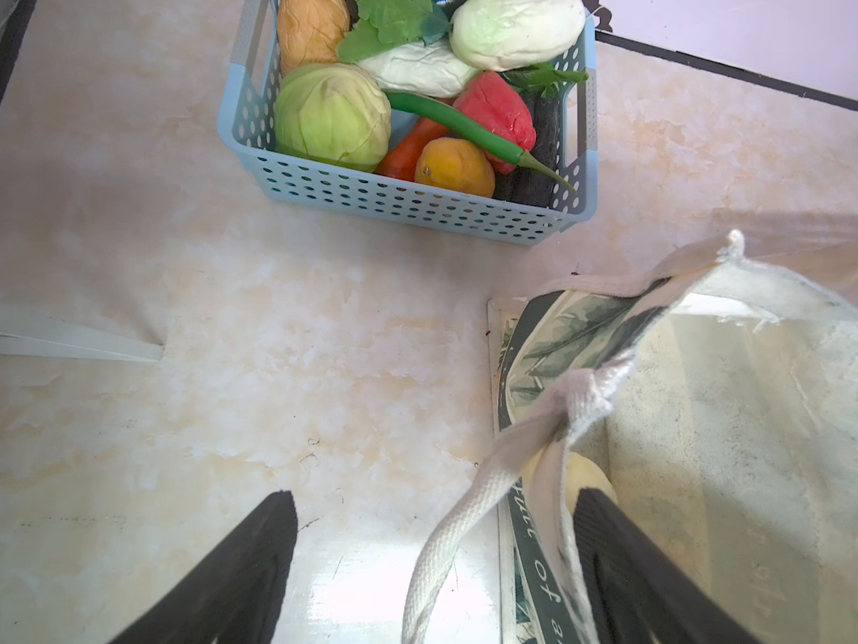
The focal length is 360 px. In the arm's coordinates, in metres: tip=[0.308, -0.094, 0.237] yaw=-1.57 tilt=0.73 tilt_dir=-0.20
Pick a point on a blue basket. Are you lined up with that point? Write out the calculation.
Blue basket: at (299, 180)
Spot straight below the gripper: (383, 439)
Gap right in the image ≈ -0.074 m
Gap up in the image ≈ 0.188 m
Image right, in the arm's axes = (cos(yaw), sin(yaw)) = (cos(-1.57), sin(-1.57)) = (0.001, -1.000)
Image up, in the arm's axes = (-sin(yaw), cos(yaw)) = (1.000, 0.001)
Move = gap right × image right + gap up × image up = -0.074 × (0.001, -1.000) + 0.188 × (1.000, 0.001) = (0.188, 0.074) m
Target = tip + move = (0.308, -0.094) + (0.188, 0.074) = (0.496, -0.020) m
Distance to move = √(0.188² + 0.074²) = 0.202 m
Lined up (within 0.02 m)? 0.202 ≥ 0.02, so no
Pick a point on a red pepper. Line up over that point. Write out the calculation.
Red pepper: at (489, 102)
Spot straight below the gripper: (383, 439)
Gap right in the image ≈ 0.080 m
Gap up in the image ≈ 0.262 m
Image right, in the arm's axes = (cos(yaw), sin(yaw)) = (cos(-1.57), sin(-1.57)) = (0.001, -1.000)
Image up, in the arm's axes = (-sin(yaw), cos(yaw)) = (1.000, 0.001)
Move = gap right × image right + gap up × image up = 0.080 × (0.001, -1.000) + 0.262 × (1.000, 0.001) = (0.262, -0.080) m
Target = tip + move = (0.308, -0.094) + (0.262, -0.080) = (0.570, -0.174) m
Distance to move = √(0.262² + (-0.080)²) = 0.274 m
Lined up to begin with (within 0.02 m)? 0.274 ≥ 0.02, so no
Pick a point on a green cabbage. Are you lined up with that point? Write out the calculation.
Green cabbage: at (331, 104)
Spot straight below the gripper: (383, 439)
Gap right in the image ≈ -0.048 m
Gap up in the image ≈ 0.227 m
Image right, in the arm's axes = (cos(yaw), sin(yaw)) = (cos(-1.57), sin(-1.57)) = (0.001, -1.000)
Image up, in the arm's axes = (-sin(yaw), cos(yaw)) = (1.000, 0.001)
Move = gap right × image right + gap up × image up = -0.048 × (0.001, -1.000) + 0.227 × (1.000, 0.001) = (0.227, 0.048) m
Target = tip + move = (0.308, -0.094) + (0.227, 0.048) = (0.535, -0.046) m
Distance to move = √(0.227² + 0.048²) = 0.232 m
Lined up (within 0.02 m)? 0.232 ≥ 0.02, so no
